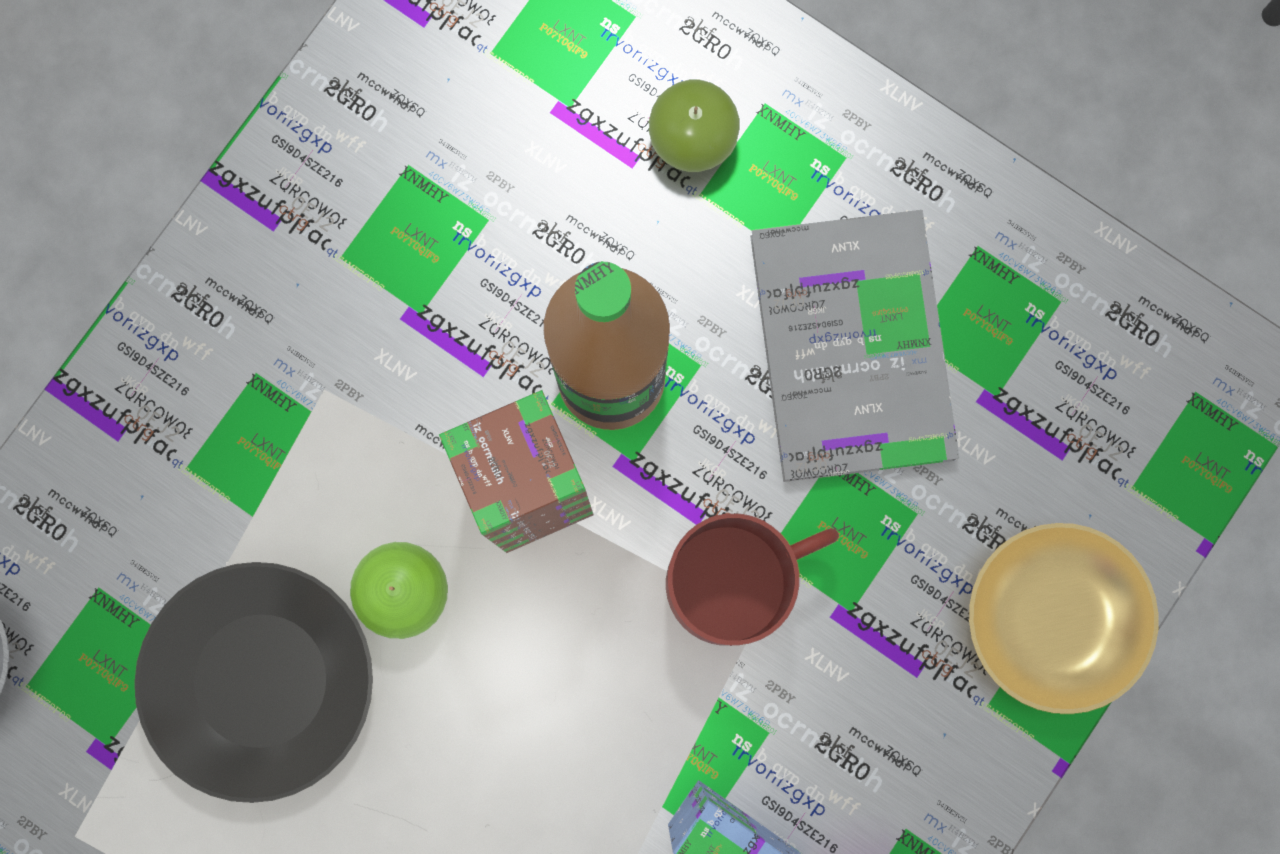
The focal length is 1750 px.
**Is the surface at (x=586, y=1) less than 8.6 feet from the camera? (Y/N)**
Y

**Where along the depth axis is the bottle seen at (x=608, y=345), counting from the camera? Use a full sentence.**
From the lens, the bottle seen at (x=608, y=345) is about 3.3 feet away.

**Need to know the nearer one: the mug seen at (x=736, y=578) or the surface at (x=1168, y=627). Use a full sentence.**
Of the surface at (x=1168, y=627) and the mug seen at (x=736, y=578), the one nearer the lens is the mug seen at (x=736, y=578).

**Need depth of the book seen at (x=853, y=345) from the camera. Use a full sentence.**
The book seen at (x=853, y=345) has a depth from the camera of 4.0 feet.

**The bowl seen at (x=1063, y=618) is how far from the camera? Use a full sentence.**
Along the camera's viewing axis, the bowl seen at (x=1063, y=618) is 4.0 feet out.

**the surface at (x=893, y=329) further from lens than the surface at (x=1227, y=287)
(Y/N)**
N

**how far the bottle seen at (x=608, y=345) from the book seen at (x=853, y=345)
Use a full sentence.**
The distance of the bottle seen at (x=608, y=345) from the book seen at (x=853, y=345) is about 0.9 feet.

